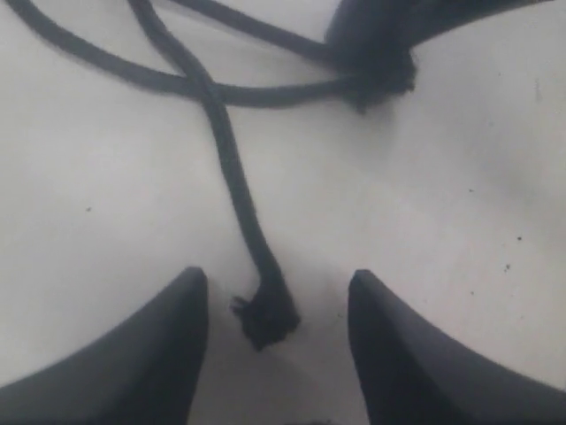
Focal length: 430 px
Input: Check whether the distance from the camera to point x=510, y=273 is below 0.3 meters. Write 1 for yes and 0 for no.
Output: 1
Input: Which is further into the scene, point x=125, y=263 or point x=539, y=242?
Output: point x=539, y=242
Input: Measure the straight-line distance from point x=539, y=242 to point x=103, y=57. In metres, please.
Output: ~0.167 meters
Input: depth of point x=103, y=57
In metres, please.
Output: ~0.154 meters
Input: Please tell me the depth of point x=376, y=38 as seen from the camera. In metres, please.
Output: ~0.160 meters
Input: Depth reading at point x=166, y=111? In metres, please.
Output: ~0.151 meters
